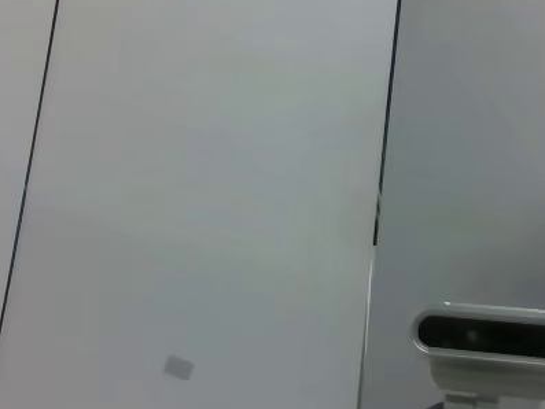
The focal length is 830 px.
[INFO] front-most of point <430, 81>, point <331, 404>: Point <331, 404>
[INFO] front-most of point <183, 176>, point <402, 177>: Point <183, 176>
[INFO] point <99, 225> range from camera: 862 mm
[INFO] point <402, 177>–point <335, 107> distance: 640 mm
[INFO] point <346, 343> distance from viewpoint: 846 mm
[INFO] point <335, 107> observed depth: 900 mm
